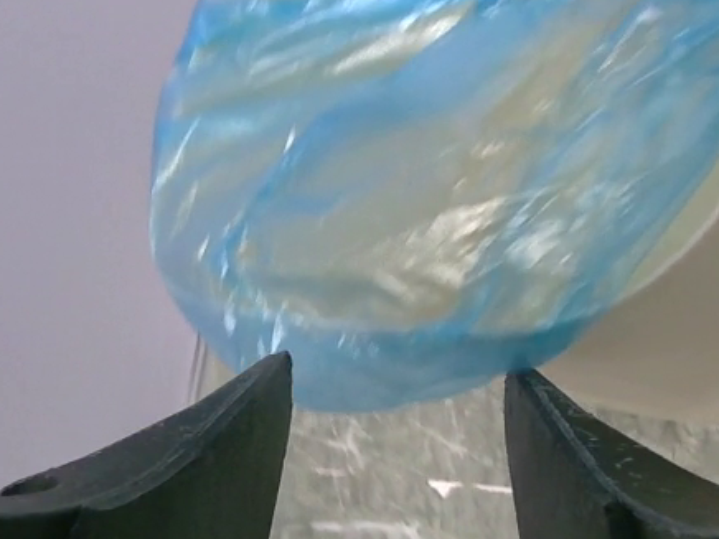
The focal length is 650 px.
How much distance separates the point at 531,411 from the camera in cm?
11.4

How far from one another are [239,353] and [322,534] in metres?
0.342

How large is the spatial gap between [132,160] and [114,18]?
13.5 cm

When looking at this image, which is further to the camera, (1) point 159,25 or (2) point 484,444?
(1) point 159,25

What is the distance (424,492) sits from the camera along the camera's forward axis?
17.18 inches

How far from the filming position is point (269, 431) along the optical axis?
0.431 ft

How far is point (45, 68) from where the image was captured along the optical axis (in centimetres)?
60.1

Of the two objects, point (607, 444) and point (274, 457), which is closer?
point (607, 444)

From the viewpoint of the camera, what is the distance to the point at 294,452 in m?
0.532

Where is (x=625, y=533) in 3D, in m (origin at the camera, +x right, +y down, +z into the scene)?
(0.026, 0.026, 0.060)

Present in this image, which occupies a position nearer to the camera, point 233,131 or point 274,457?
point 274,457

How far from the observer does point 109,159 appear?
2.095 feet

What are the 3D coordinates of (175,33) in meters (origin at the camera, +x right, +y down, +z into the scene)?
(-0.189, -0.245, 0.702)

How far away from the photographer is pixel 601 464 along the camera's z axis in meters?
0.084

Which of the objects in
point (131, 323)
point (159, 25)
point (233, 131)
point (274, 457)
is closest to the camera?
point (274, 457)

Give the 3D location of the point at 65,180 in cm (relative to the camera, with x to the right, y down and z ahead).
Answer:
(-26.1, -7.9, 60.6)

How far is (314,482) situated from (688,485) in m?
0.461

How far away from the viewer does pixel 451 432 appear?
43.7 cm

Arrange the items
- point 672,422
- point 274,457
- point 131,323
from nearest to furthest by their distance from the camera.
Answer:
point 274,457, point 672,422, point 131,323

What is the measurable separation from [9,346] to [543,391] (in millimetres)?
547

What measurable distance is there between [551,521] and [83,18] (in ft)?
2.171

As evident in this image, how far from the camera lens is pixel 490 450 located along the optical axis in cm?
41.1

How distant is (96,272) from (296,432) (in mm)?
245
